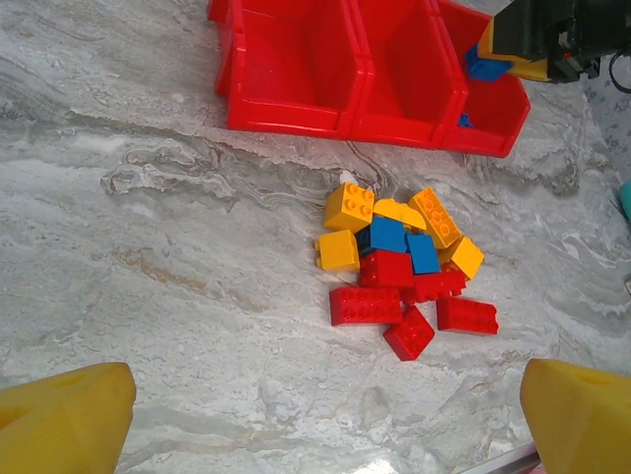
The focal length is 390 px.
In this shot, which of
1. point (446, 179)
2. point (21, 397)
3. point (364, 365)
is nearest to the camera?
point (21, 397)

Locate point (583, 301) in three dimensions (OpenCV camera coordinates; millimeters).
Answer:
(354, 86, 515)

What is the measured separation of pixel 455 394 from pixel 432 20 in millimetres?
402

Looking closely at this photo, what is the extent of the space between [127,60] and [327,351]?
30.9cm

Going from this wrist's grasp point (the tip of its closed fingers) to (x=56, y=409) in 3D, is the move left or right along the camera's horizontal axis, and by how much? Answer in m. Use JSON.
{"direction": "left", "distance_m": 0.048}

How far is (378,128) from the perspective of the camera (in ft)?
1.294

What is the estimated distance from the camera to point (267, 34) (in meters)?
0.419

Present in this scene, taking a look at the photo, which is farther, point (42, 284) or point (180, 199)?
point (180, 199)

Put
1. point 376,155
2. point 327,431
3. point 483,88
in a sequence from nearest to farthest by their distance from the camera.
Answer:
point 327,431 → point 376,155 → point 483,88

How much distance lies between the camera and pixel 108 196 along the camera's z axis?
29.5 cm

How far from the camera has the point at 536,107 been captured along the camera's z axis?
0.633 m

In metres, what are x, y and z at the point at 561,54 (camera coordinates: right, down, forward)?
(0.230, -0.174, 0.364)

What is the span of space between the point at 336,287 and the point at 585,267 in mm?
406

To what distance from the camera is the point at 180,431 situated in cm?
26.5

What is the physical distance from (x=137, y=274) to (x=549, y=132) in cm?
64.2

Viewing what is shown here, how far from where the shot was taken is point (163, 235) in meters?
0.303

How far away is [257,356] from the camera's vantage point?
30.4 centimetres

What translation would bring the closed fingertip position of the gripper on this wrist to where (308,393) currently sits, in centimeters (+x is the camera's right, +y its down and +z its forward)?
(-1.1, 9.1, 22.0)

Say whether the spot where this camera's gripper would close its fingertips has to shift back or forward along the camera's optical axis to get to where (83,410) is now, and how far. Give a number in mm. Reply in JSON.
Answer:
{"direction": "back", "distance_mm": 18}

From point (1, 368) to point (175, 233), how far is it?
0.137 m

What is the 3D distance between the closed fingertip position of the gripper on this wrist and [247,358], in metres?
0.224

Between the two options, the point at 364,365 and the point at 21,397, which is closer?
the point at 21,397

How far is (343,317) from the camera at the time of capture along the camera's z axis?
33.0cm

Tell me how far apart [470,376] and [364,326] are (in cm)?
13.2

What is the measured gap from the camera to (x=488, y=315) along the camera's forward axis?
40.0cm

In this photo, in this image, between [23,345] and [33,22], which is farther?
[33,22]

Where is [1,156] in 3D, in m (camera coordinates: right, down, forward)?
(-0.227, -0.058, 0.272)
